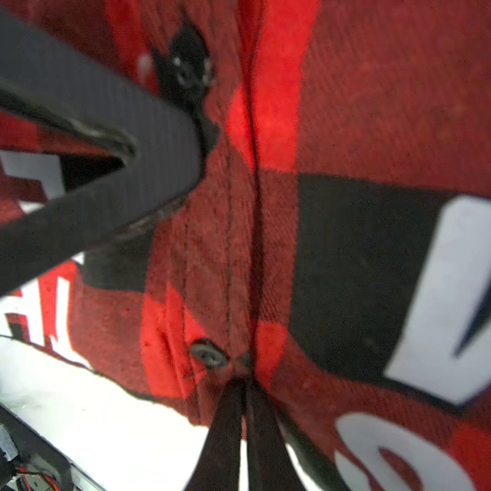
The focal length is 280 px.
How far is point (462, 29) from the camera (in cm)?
4.3
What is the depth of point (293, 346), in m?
0.078
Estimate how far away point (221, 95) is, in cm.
6.3
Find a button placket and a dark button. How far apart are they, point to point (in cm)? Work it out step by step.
Button placket: at (240, 332), depth ≈ 7.9 cm
Dark button: at (208, 353), depth ≈ 8.4 cm
Offset across the image ≈ 1.2 cm
Depth offset = 8.4 − 7.9 = 0.5 cm
Total distance = √(offset across the image² + depth offset²) = √(1.2² + 0.5²) = 1.3 cm
